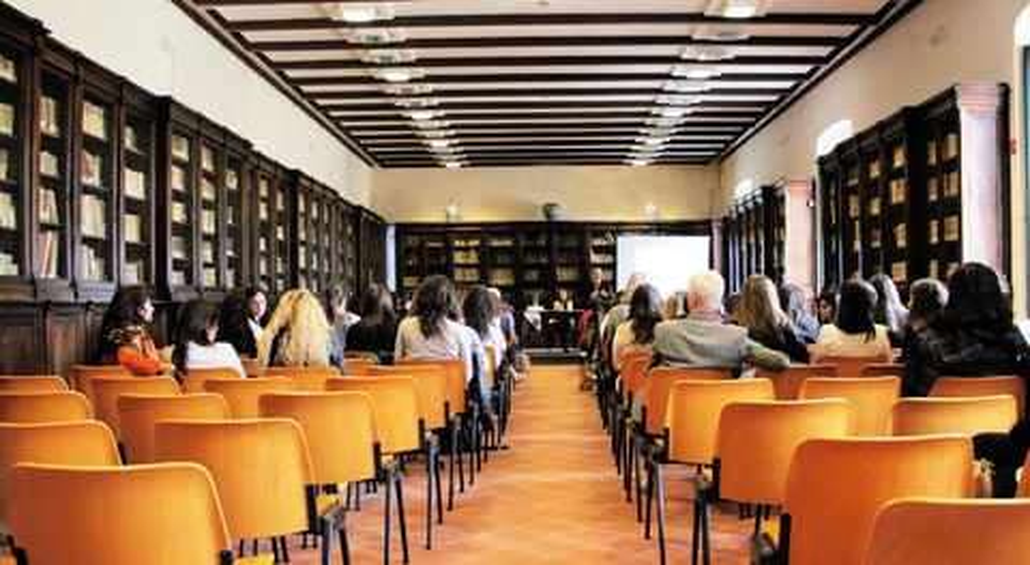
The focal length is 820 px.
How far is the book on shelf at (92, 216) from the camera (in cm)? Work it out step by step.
Edges: (93, 195), (93, 237)
True span ≈ 32.2 cm
Span in the image = 237 − 195 = 42 px
Depth = focal length × true span / span in the image = 820 × 32.2 / 42 = 628.7 cm
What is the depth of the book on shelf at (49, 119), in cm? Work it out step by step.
Edges: (49, 97), (49, 135)
True span ≈ 26.6 cm
Span in the image = 135 − 97 = 38 px
Depth = focal length × true span / span in the image = 820 × 26.6 / 38 = 574.0 cm
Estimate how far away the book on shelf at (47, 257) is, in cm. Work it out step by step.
Edges: (48, 230), (48, 278)
True span ≈ 32.6 cm
Span in the image = 278 − 230 = 48 px
Depth = focal length × true span / span in the image = 820 × 32.6 / 48 = 556.9 cm
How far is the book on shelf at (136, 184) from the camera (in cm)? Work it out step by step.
Edges: (134, 170), (134, 198)
True span ≈ 24.1 cm
Span in the image = 198 − 170 = 28 px
Depth = focal length × true span / span in the image = 820 × 24.1 / 28 = 705.8 cm
